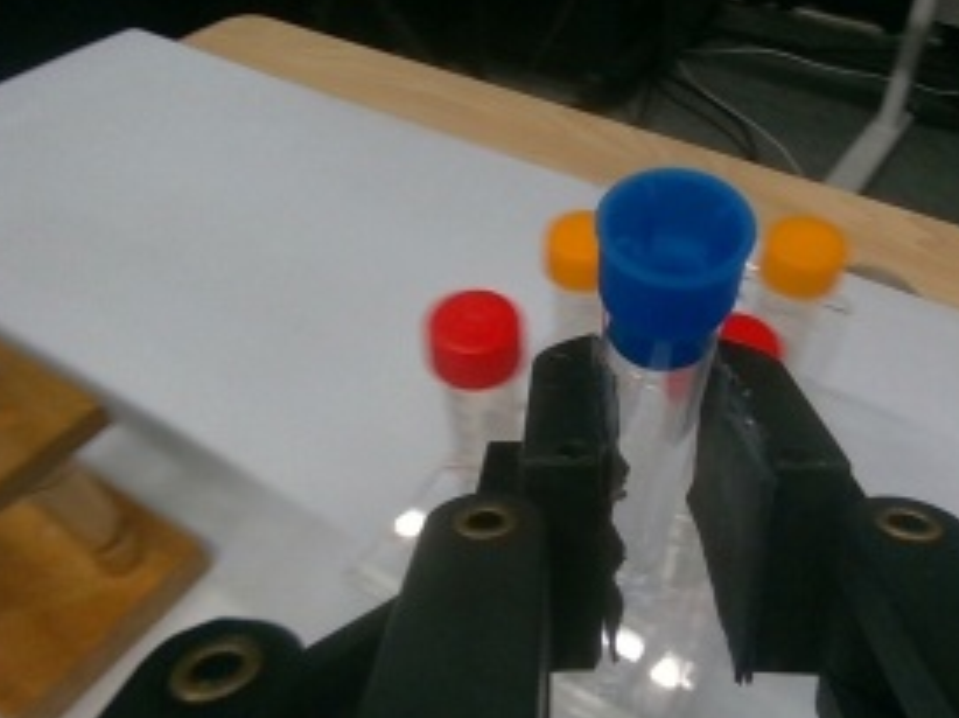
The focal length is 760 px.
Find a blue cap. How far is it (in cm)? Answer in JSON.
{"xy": [677, 232], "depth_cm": 6.8}
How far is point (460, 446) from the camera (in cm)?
18.7
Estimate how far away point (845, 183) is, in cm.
148.4
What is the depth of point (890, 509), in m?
0.072
